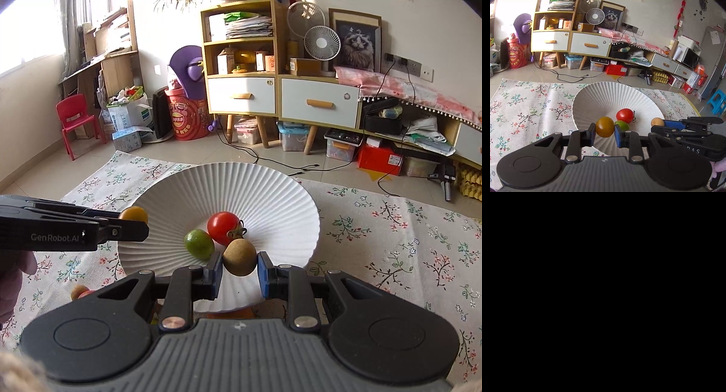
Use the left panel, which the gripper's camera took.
Between the white fan located at (x=320, y=42) and the red tomato located at (x=223, y=227), the more distant from the lens is the white fan.
Relative to the camera, the plate located at (x=289, y=193) sits at a depth of 25.4 centimetres.
Measured from the camera, the drawer cabinet located at (x=285, y=93) is 92.6 centimetres away.
Judging by eye, the brown fruit located at (x=240, y=257) is 13.9 centimetres from the camera.
The range from the camera to the surface at (x=211, y=46) is 94.0 centimetres.
The depth of the surface at (x=331, y=137) is 96.8 centimetres.
Of the surface at (x=386, y=77) and the surface at (x=100, y=262), the camera is closer to the surface at (x=100, y=262).
